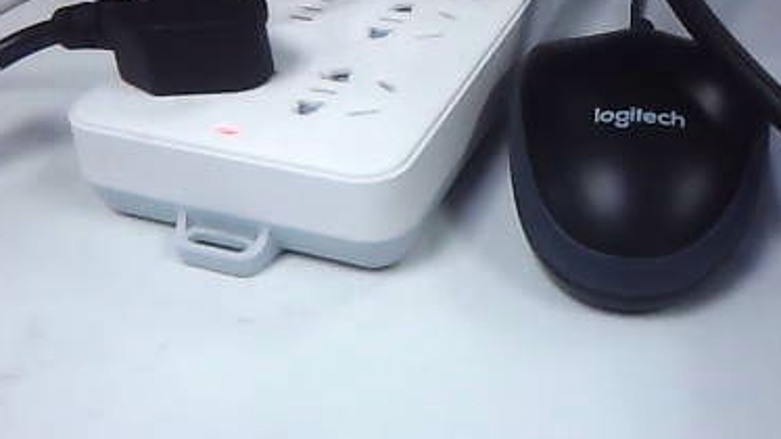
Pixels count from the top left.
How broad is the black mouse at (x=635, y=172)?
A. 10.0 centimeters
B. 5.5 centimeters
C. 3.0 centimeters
B.
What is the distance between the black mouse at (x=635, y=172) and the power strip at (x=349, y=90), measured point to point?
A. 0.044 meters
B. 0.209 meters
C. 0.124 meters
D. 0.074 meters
D.
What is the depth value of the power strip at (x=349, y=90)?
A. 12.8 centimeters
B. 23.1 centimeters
B.
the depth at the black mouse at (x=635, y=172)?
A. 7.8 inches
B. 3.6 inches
A.
